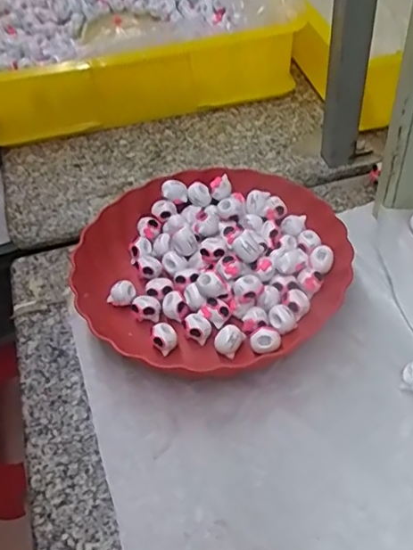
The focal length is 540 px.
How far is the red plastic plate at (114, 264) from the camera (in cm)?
50.8
